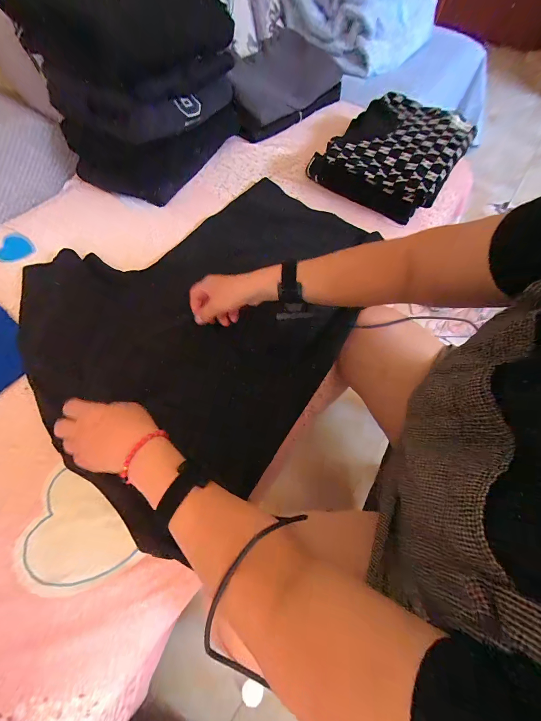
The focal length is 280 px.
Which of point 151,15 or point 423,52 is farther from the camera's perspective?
point 423,52

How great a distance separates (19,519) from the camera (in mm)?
382

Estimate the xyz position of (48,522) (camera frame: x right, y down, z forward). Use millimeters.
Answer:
(-297, 216, 377)

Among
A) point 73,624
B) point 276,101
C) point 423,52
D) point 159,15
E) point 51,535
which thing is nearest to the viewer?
point 73,624

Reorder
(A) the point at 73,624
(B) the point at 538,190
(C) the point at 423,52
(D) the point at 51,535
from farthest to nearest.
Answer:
(B) the point at 538,190, (C) the point at 423,52, (D) the point at 51,535, (A) the point at 73,624

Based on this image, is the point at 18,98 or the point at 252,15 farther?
the point at 252,15

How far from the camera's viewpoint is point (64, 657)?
32.3 centimetres

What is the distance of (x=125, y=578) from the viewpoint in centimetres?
35.5

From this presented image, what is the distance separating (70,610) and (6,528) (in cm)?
14.1

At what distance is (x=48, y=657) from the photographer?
32.1cm

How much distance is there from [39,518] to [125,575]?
0.144 meters

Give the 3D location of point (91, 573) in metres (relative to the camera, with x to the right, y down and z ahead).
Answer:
(-0.223, 0.266, 0.352)

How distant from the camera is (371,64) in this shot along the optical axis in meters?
0.963

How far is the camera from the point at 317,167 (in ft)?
2.082

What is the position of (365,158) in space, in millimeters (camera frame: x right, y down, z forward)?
(199, -424, 591)

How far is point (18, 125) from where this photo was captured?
0.564m

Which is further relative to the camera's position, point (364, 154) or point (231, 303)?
point (364, 154)

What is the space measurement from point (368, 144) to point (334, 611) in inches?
31.06

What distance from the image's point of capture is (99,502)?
383 mm

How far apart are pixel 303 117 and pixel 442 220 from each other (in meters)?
0.479

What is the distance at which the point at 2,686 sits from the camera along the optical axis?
0.306 meters

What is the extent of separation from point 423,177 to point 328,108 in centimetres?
44.1

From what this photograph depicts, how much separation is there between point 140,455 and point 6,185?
70.6cm
